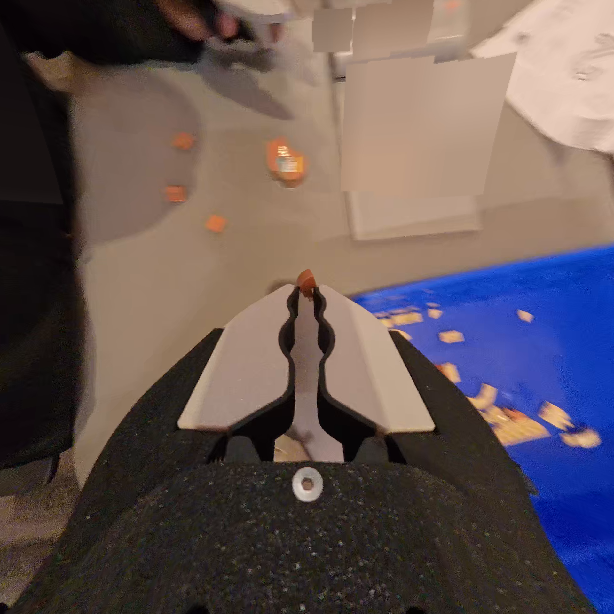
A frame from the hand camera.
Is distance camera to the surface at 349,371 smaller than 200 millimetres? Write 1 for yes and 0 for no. 1
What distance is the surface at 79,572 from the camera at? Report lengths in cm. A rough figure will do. 4 centimetres.
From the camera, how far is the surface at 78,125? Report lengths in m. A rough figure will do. 0.29 metres.
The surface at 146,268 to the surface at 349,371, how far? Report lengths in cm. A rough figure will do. 27 centimetres.
